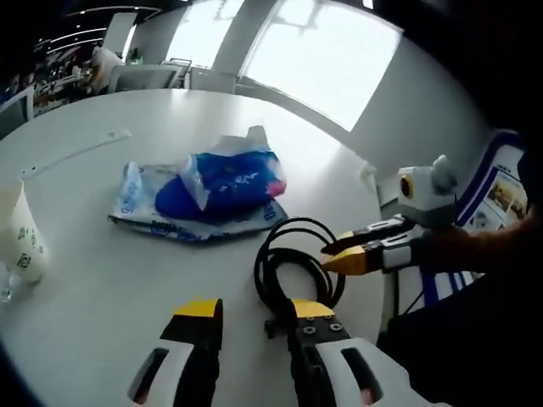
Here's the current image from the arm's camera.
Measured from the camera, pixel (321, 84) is 156.8 centimeters away.
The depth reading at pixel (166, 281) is 15.7 centimeters.
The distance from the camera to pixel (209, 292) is 16.8 centimeters.
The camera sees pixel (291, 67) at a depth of 164.2 centimeters.
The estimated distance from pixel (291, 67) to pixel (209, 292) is 243.0 centimeters.
